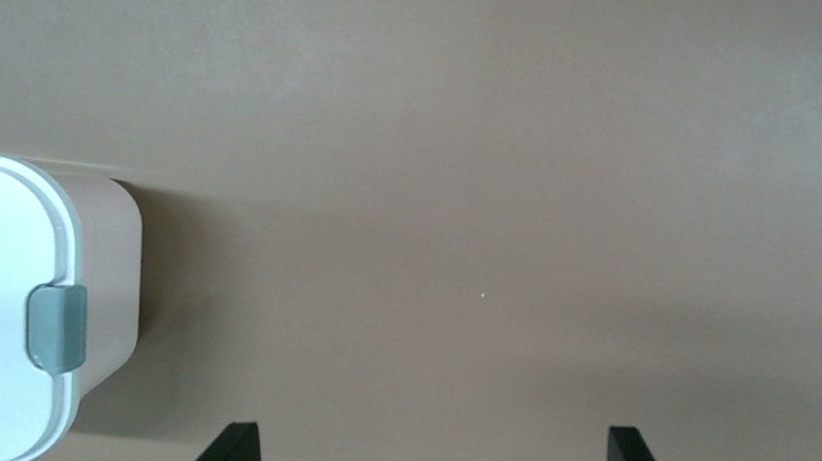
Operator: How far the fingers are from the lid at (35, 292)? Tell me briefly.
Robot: Around 40.0 cm to the lid at (35, 292).
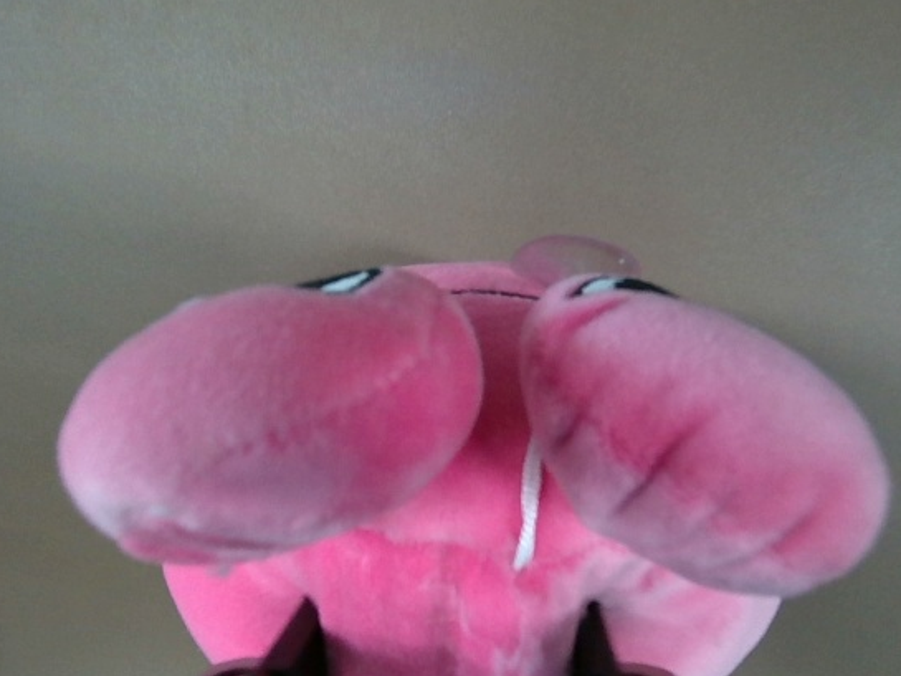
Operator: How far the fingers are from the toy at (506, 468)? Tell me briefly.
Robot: Around 5.9 cm to the toy at (506, 468).
